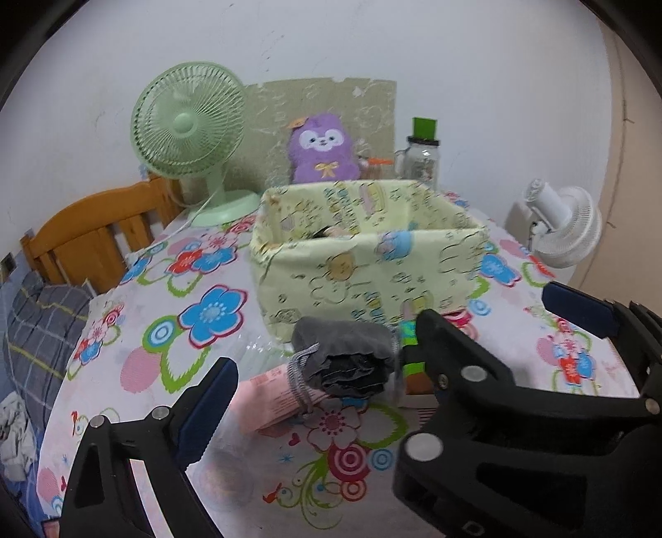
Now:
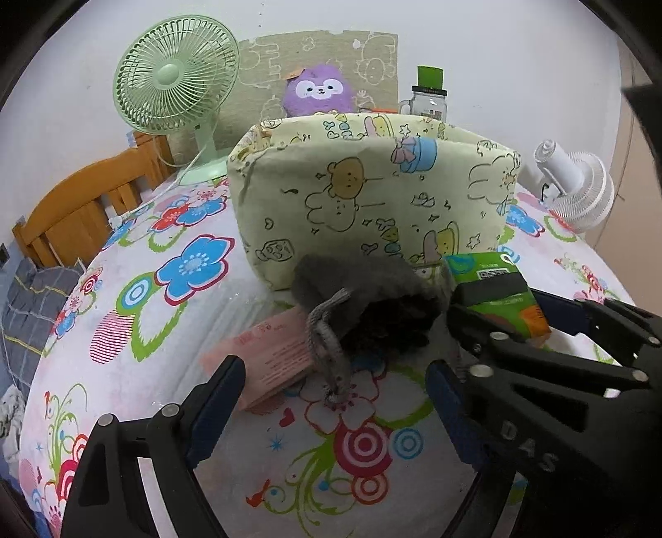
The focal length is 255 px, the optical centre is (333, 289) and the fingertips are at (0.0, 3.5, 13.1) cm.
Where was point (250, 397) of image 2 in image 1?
[261, 421]
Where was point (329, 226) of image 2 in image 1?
[327, 300]
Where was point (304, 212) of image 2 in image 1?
[308, 290]
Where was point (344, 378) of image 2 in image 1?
[336, 412]
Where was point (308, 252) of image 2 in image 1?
[306, 315]
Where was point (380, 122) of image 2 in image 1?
[374, 189]
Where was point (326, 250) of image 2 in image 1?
[322, 315]
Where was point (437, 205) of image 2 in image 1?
[413, 280]
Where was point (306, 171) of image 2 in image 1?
[311, 263]
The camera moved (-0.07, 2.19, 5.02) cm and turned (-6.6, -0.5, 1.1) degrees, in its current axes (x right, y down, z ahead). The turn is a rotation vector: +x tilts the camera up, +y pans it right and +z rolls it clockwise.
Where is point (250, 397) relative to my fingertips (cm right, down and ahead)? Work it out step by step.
In image 1: (261, 421)
Lens distortion: too large to triangulate
Depth by eye ≈ 11.2 cm
Right of the camera ≈ -4.1 cm
Down from the camera ≈ 5.3 cm
Offset = (right, down, depth) - fingertips = (-4.1, 5.3, 11.2) - (0.0, 3.5, 13.1) = (-4.1, 1.8, -1.9) cm
Between the fingers? maybe
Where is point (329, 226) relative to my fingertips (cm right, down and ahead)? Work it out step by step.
In image 1: (327, 300)
Lens distortion: small
Corrected for the turn = (327, 300) rotated by (6.6, 0.5, -1.1) degrees = (329, 271)
Disparity in y = 271 - 226 = 45 px
Pixels from centre = 271 - 289 = -18 px
Depth = (focal length · move down - pixels from centre · move ahead) / disparity = (255 · 2.19 - (-18) · 5.02) / 45 = (558.45 - (-90.36)) / 45 = 648.81 / 45 = 14.4 cm
Right of the camera = (x - centre x) · depth / focal length = (329 - 333) · 14.4 / 255 = -0.2 cm
Down from the camera = (y - centre y) · depth / focal length = (226 - 289) · 14.4 / 255 = -3.6 cm
Offset = (right, down, depth) - fingertips = (-0.2, -3.6, 14.4) - (0.0, 3.5, 13.1) = (-0.2, -7.1, 1.3) cm
Between the fingers? no
